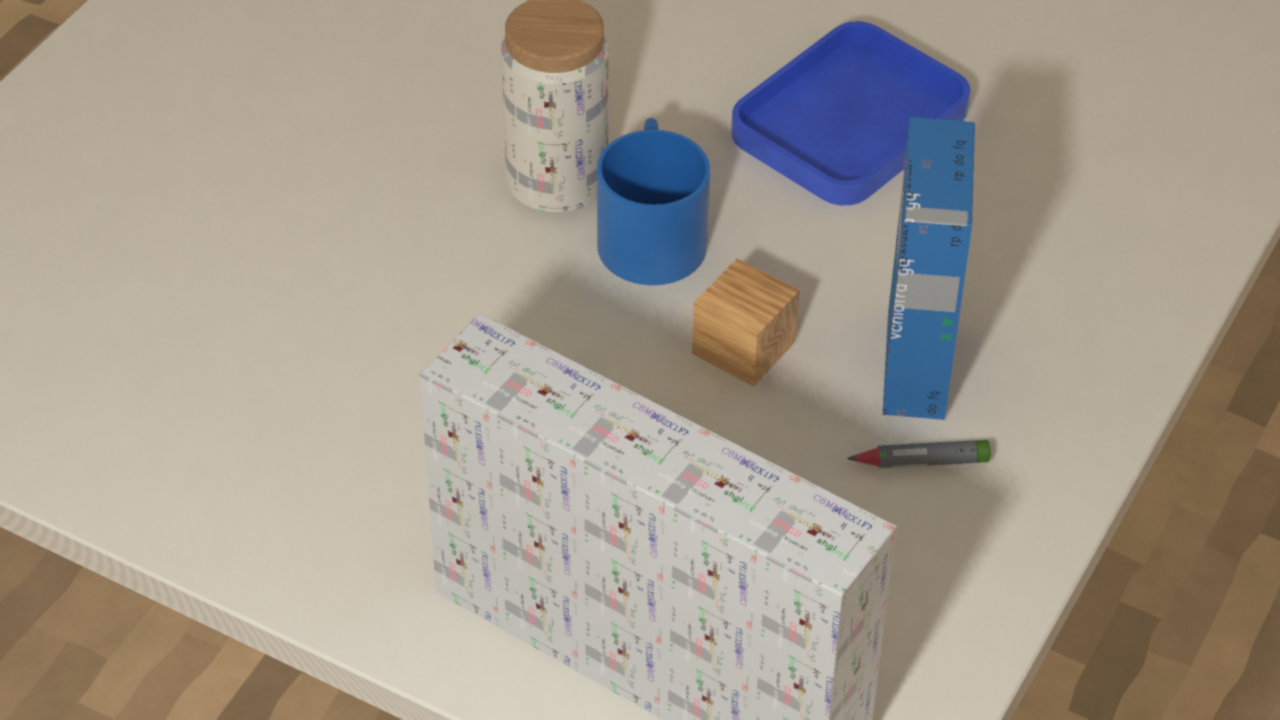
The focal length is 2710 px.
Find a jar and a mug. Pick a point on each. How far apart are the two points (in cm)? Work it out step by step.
Jar: at (554, 102), depth ~ 187.6 cm
Mug: at (646, 229), depth ~ 187.3 cm
Offset in the image plane ~ 10.8 cm
Depth offset = 187.6 - 187.3 = 0.3 cm
Straight-line distance = sqrt(offset in the image plane**2 + depth offset**2) = sqrt(10.8**2 + 0.3**2) = 10.8 cm
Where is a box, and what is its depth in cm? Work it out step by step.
Pixel: (646, 542)
Edges: (425, 441), (877, 672)
Size in pixels = sqrt((877 - 425)**2 + (672 - 441)**2) = 508 px
Real size ~ 30.0 cm
Depth = focal length * real size / size in pixels = 2710 * 30.0 / 508 = 160.0 cm
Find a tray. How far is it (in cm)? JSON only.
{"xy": [846, 111], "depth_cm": 203.4}
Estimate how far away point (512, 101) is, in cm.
189.4
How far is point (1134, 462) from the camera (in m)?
1.81
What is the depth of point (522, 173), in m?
1.94
